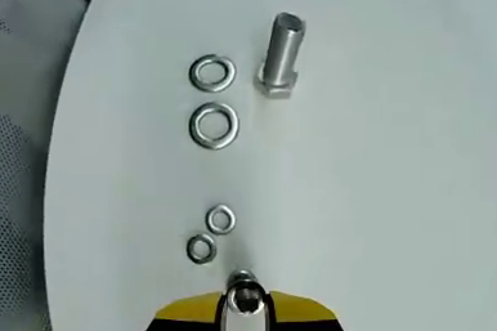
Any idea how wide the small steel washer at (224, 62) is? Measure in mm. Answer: 36 mm
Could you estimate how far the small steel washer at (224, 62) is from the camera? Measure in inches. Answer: 8 in
